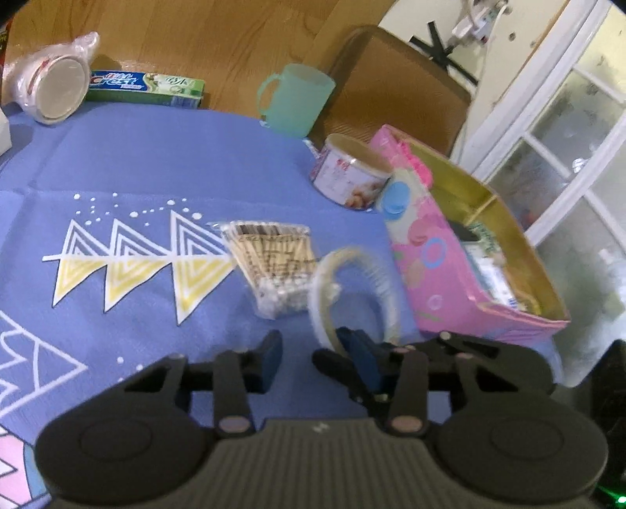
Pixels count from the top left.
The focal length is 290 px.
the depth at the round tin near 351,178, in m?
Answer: About 0.30 m from the camera.
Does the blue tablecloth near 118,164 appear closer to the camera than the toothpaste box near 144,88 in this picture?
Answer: Yes
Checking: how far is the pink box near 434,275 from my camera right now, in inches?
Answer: It's 10 in away.
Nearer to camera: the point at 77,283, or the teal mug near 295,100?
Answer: Should be the point at 77,283.
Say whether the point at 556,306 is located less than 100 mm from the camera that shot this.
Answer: No
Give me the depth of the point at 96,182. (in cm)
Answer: Maybe 18 cm.
